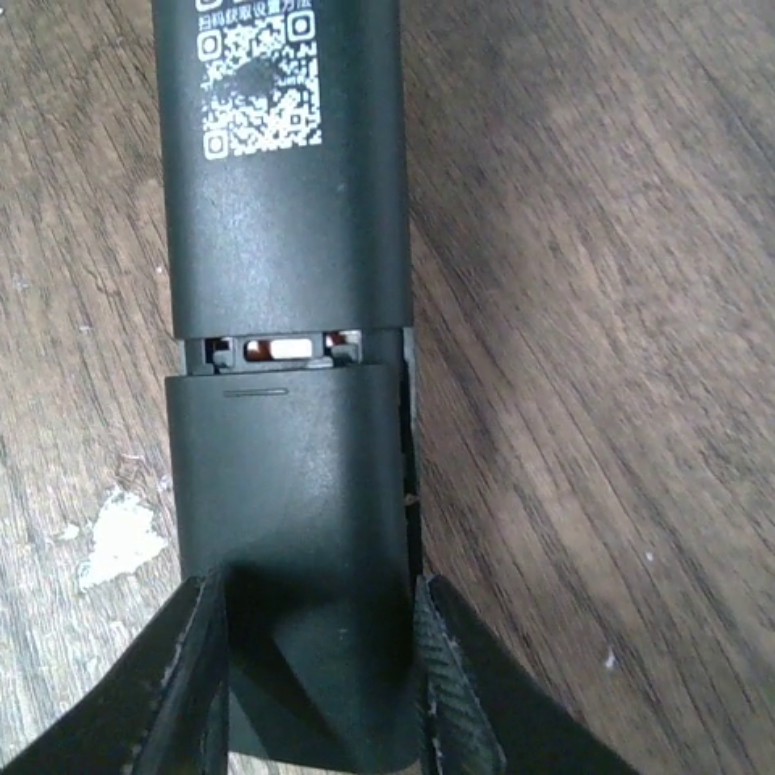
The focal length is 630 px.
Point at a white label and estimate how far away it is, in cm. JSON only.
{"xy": [254, 44], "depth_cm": 8.9}
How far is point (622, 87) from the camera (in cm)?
13.2
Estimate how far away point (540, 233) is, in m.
0.127
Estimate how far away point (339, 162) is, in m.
0.088
